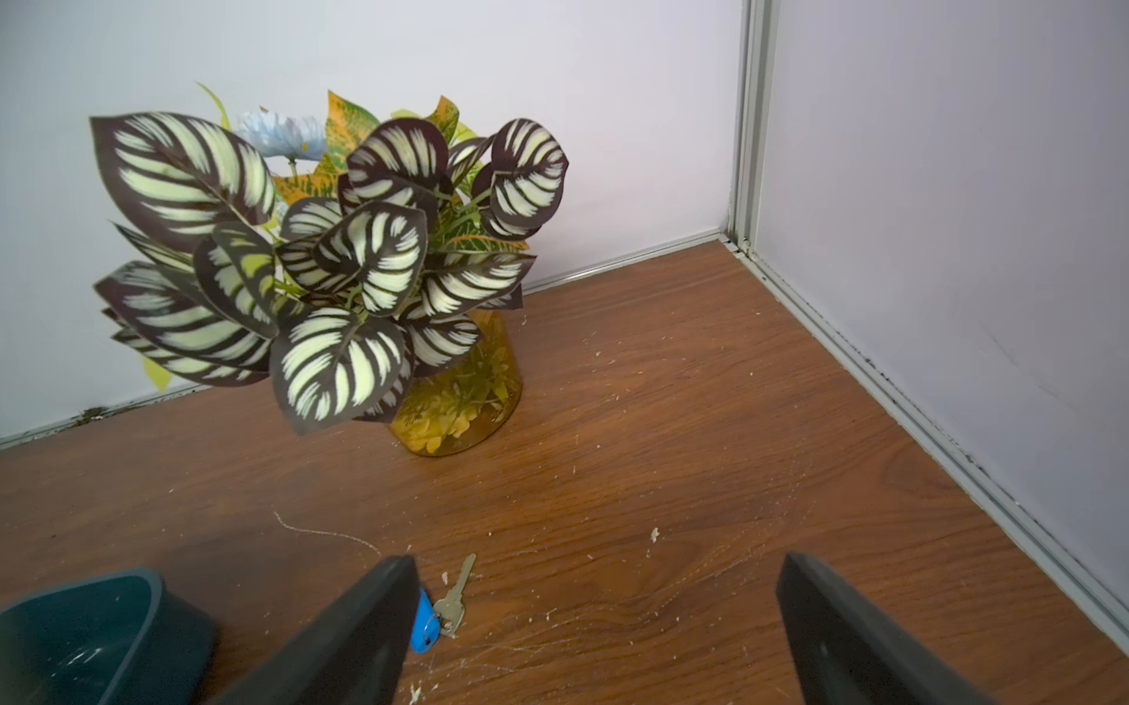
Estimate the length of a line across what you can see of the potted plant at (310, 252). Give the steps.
Physical size ≈ 14.5 cm
Endpoints: (284, 413), (337, 96)
Size in the image = √((337 - 284)² + (413 - 96)²) = 321 px
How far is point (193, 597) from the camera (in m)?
0.344
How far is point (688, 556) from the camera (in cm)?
29.2
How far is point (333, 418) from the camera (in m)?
0.181
